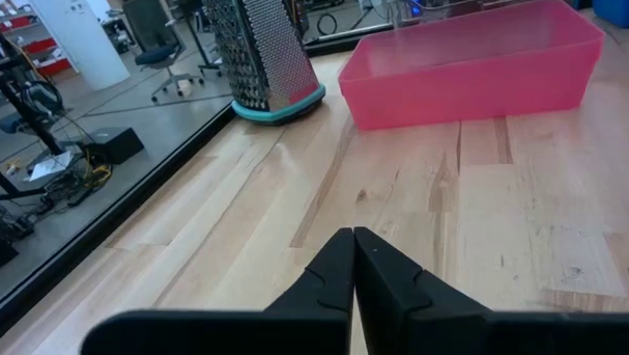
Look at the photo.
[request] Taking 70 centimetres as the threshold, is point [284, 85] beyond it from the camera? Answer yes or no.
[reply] no
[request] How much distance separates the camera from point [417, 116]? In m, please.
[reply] Roughly 0.373 metres.
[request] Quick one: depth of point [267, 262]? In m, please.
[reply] Point [267, 262] sits about 0.275 metres away.
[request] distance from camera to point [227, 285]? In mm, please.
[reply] Its depth is about 266 millimetres.
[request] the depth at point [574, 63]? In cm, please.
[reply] About 29.7 centimetres from the camera.
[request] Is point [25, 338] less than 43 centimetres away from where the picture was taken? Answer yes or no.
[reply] yes
